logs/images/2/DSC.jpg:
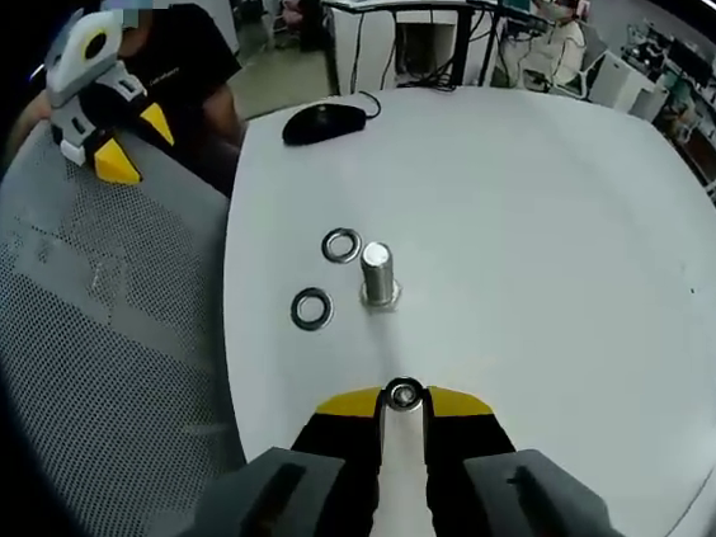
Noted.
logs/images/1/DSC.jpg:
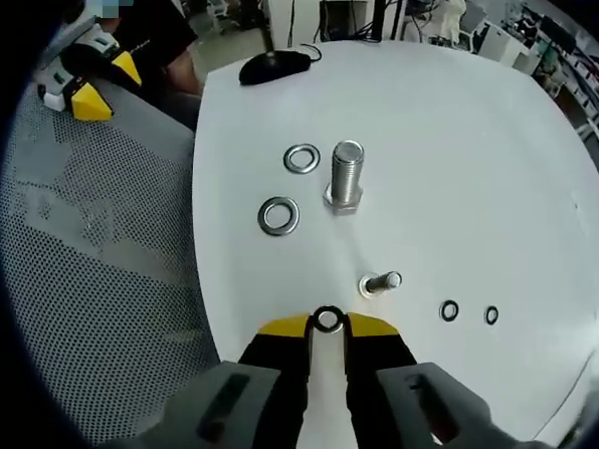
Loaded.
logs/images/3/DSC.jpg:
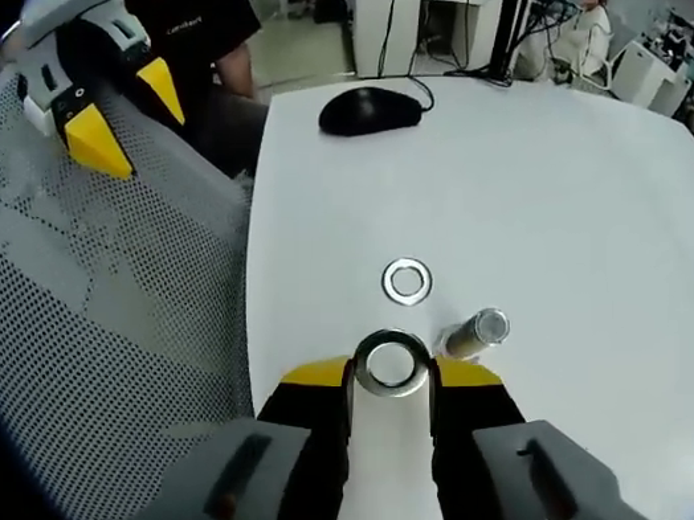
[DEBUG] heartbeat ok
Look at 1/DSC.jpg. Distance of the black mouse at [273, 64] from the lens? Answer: 245 mm
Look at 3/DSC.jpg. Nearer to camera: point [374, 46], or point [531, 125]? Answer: Point [531, 125]
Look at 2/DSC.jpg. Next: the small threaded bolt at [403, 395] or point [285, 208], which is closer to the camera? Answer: The small threaded bolt at [403, 395]
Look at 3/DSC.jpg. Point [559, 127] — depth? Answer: 265 mm
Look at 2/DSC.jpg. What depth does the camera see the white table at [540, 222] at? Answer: 229 mm
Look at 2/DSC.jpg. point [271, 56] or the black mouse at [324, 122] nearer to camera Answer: The black mouse at [324, 122]
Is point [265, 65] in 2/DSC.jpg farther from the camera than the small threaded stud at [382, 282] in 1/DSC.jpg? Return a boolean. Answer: True
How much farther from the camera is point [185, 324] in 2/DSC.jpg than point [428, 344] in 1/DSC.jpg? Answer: 83 mm
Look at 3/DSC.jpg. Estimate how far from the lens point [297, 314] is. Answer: 198 mm
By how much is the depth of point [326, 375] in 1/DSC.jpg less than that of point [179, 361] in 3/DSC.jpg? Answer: 31 mm
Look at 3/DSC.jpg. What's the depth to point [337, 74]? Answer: 1734 mm
